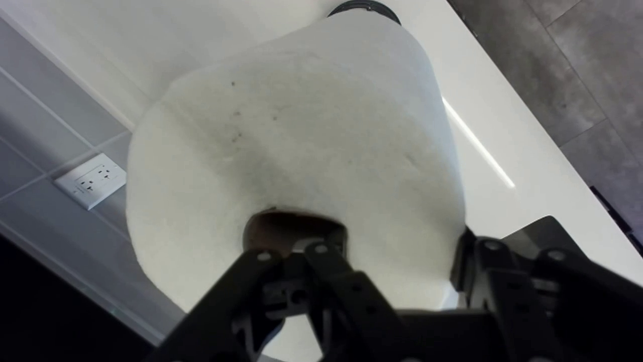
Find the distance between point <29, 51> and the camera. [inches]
27.0
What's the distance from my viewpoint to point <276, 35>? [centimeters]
72.1
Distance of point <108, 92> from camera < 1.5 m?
Yes
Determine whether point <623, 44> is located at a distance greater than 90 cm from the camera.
Yes
